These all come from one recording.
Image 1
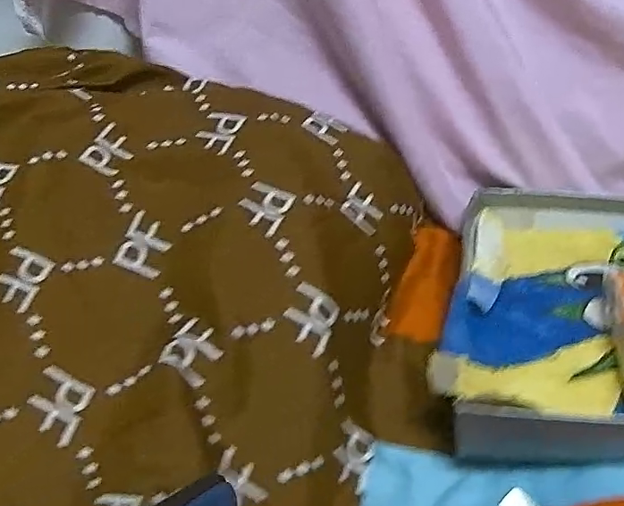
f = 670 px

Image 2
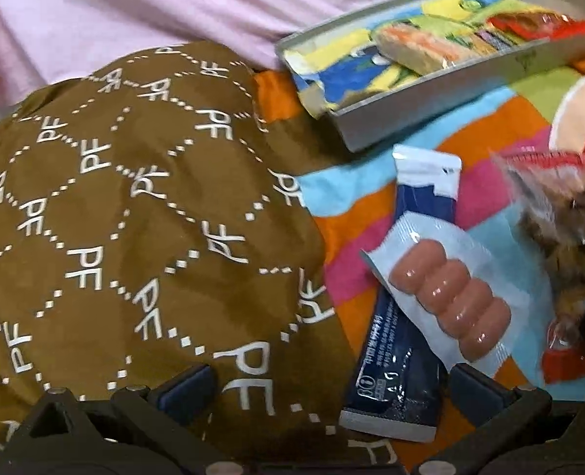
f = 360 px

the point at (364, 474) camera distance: 5.3 centimetres
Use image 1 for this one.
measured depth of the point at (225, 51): 53.0 centimetres
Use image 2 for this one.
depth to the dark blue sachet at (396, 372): 15.7 centimetres
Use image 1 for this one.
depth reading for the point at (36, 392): 30.5 centimetres
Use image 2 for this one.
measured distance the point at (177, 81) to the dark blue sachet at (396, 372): 28.5 centimetres
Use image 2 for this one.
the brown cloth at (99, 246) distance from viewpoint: 22.4 centimetres
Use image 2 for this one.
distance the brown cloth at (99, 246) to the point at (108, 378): 9.3 centimetres
